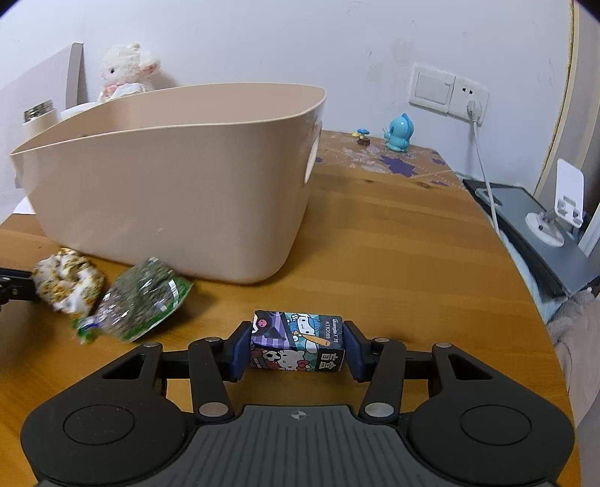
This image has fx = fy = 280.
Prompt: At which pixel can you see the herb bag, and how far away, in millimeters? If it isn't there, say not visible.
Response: (142, 297), 150 millimetres

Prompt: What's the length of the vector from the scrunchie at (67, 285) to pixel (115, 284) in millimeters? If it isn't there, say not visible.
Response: 49

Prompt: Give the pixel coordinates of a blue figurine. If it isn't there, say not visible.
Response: (399, 133)

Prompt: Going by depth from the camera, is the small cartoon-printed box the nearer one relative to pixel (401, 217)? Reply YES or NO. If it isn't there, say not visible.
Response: YES

